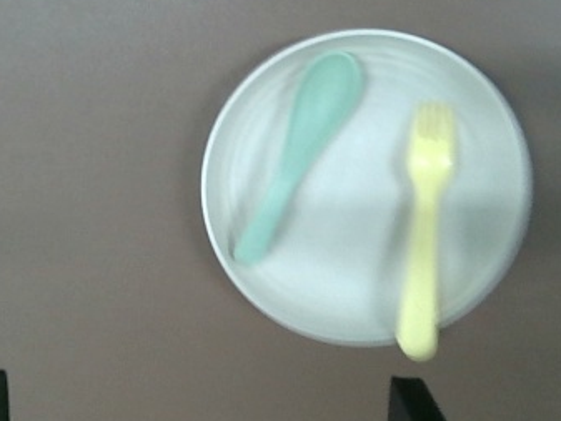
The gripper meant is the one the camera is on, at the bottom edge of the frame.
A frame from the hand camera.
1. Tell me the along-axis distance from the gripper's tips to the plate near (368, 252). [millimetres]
Approx. 262 mm.
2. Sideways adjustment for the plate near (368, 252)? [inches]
Estimate: 3.7 in right.
